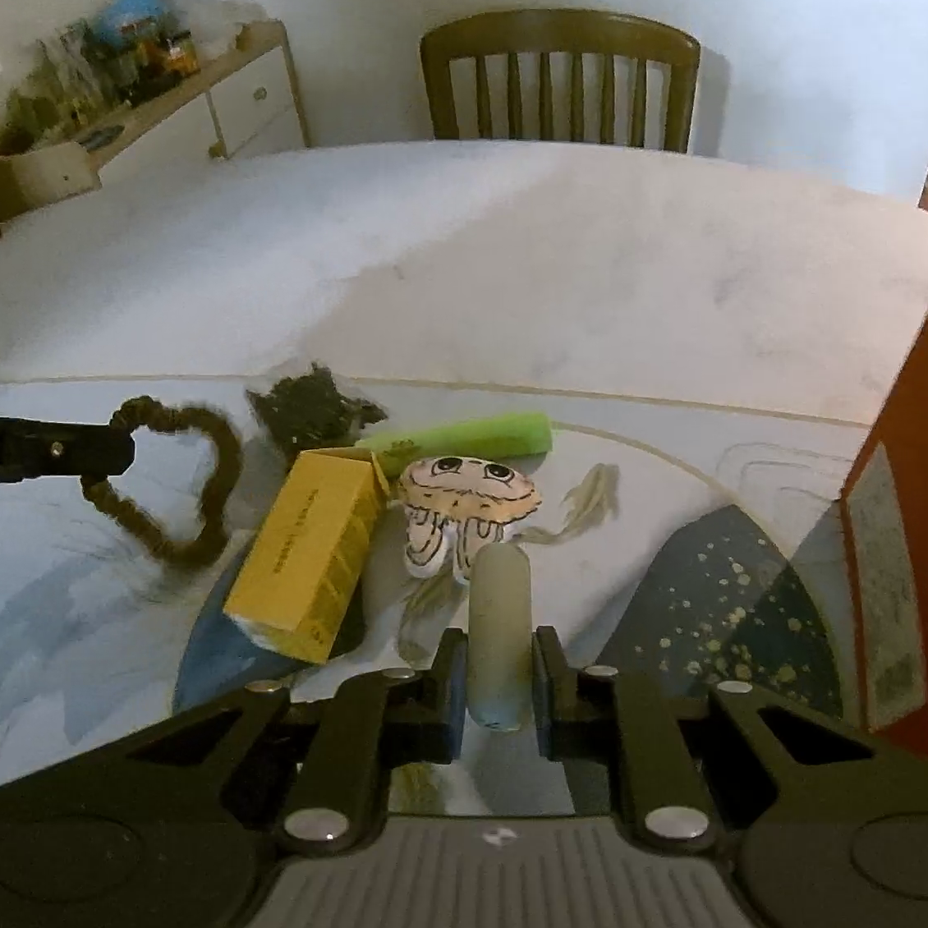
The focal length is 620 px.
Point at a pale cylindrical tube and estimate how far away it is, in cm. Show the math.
Position in the image: (500, 631)
Endpoints: (499, 730), (502, 542)
Size in the image = sqrt((502 - 499)**2 + (730 - 542)**2) = 188 px
Actual size ~ 3.9 cm
Depth = focal length * actual size / size in the image = 620 * 3.9 / 188 = 12.9 cm
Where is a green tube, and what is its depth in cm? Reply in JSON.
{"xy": [471, 438], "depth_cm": 24.1}
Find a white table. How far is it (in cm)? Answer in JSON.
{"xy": [504, 262], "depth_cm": 33.9}
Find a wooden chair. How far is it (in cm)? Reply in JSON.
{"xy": [558, 34], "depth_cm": 76.4}
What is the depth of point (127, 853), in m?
0.045
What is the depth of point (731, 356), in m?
0.279
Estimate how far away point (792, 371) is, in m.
0.272
